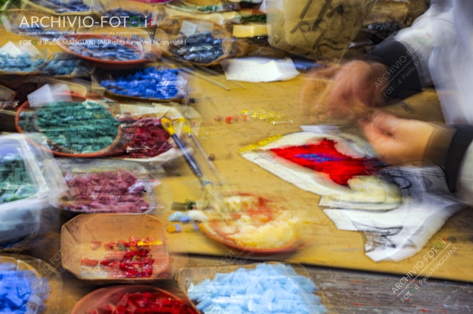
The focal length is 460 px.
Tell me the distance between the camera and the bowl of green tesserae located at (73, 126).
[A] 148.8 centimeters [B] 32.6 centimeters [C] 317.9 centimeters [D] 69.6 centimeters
D
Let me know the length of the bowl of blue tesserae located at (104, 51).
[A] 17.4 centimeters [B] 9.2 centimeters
A
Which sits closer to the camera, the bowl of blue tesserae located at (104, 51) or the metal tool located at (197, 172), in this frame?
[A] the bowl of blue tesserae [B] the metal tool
B
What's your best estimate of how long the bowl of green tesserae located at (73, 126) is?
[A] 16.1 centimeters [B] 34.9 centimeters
A
